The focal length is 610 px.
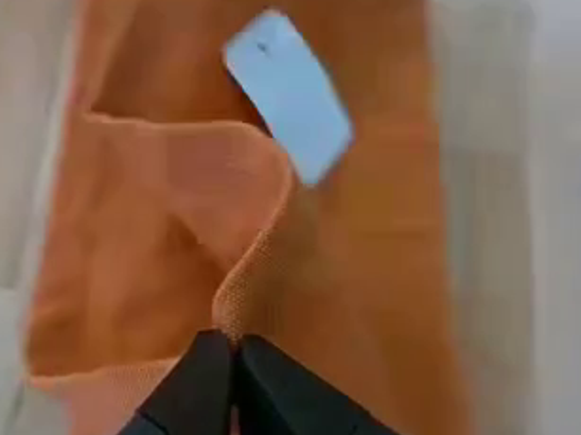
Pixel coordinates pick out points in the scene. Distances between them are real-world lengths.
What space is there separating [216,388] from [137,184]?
106 mm

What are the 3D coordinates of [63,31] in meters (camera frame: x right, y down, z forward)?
(-0.075, -0.062, 0.195)

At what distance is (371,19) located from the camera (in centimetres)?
23.8

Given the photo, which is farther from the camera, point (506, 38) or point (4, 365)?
point (506, 38)

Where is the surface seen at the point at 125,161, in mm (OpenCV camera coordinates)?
(-49, -17, 177)

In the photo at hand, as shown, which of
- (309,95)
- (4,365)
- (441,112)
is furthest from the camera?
(441,112)

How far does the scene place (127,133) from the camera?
178 millimetres

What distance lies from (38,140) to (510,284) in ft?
0.552

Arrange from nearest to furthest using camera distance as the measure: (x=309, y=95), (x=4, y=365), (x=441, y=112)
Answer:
(x=4, y=365) < (x=309, y=95) < (x=441, y=112)

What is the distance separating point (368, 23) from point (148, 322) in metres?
0.139

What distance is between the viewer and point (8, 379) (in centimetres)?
15.8

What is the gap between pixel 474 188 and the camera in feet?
0.784

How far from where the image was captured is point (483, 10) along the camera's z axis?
0.268 m

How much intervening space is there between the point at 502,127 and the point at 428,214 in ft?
0.183

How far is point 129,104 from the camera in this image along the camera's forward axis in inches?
7.41

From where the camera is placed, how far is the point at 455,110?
247mm

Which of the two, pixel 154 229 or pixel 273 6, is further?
pixel 273 6

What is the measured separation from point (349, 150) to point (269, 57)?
41mm

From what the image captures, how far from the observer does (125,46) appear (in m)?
0.192

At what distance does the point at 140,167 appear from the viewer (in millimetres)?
175

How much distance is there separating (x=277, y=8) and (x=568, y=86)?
12.8 cm

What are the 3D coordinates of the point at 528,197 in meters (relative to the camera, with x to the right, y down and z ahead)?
(0.086, -0.007, 0.247)

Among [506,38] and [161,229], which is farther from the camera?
[506,38]
